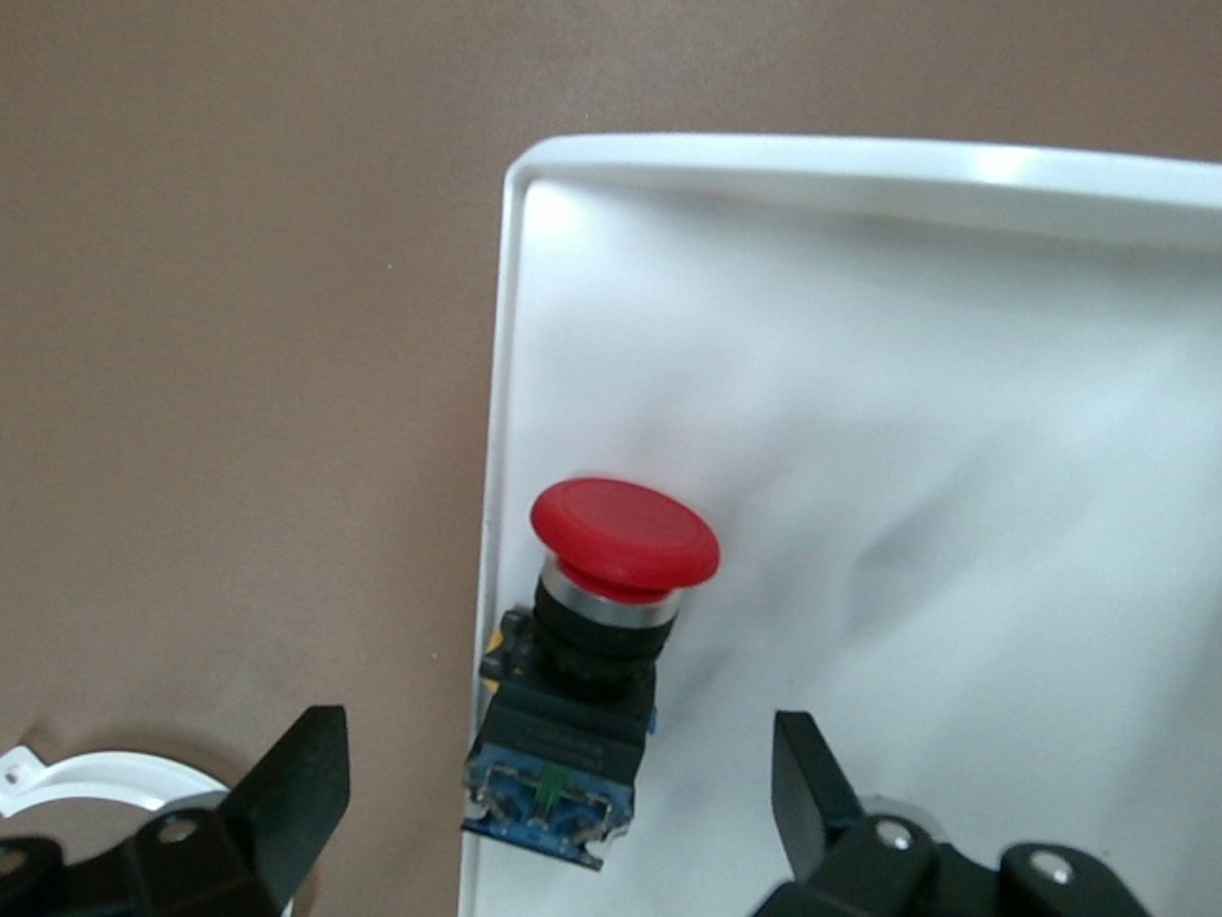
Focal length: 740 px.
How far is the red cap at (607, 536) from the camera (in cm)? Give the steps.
Physical span ≈ 3.9 cm
Edge pixels: (531, 511), (712, 571)
Span in the image = √((712 - 531)² + (571 - 511)²) = 191 px
Depth = focal length × physical span / span in the image = 740 × 3.9 / 191 = 15.1 cm
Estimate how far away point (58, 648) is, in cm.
35.9
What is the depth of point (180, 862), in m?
0.100
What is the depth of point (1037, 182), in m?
0.100
